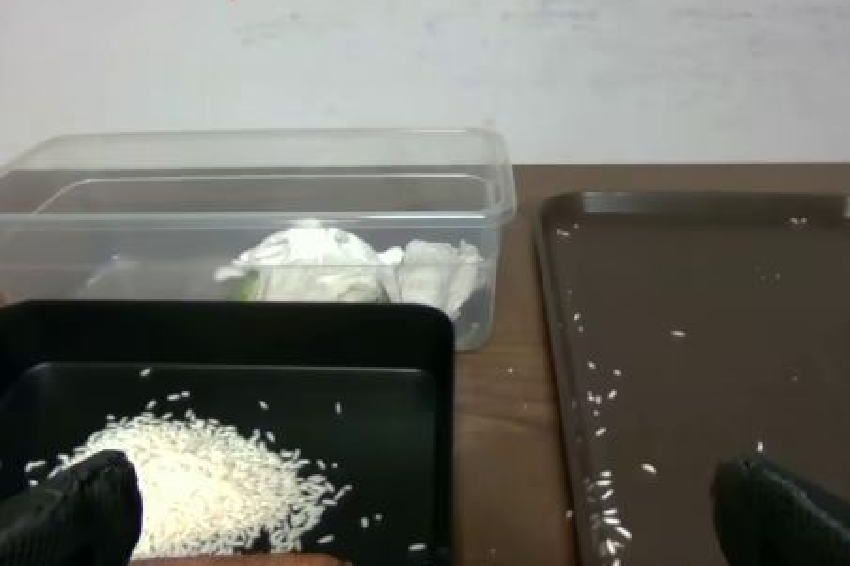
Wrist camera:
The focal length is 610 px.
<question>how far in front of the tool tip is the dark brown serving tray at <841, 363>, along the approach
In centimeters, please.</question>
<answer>22.0 centimeters.</answer>
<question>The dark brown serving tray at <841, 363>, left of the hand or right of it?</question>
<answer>Right.</answer>
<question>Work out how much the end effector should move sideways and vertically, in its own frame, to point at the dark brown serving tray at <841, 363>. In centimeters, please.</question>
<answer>Right by 24.1 centimeters, down by 13.1 centimeters.</answer>
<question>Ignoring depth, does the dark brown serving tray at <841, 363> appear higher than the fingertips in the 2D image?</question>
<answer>Yes.</answer>
